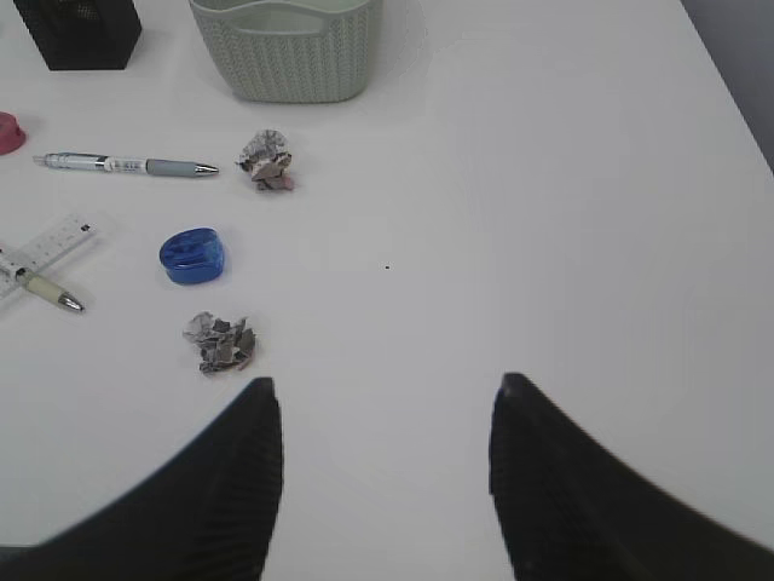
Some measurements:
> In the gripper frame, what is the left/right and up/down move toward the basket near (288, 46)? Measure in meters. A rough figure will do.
Left by 0.07 meters, then up by 0.04 meters.
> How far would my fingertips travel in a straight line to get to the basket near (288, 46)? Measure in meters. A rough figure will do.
0.41 meters.
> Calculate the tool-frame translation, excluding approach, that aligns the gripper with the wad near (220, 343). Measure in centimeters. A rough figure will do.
Left by 10 centimeters, then down by 12 centimeters.
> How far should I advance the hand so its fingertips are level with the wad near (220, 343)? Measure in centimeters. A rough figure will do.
21 centimeters.
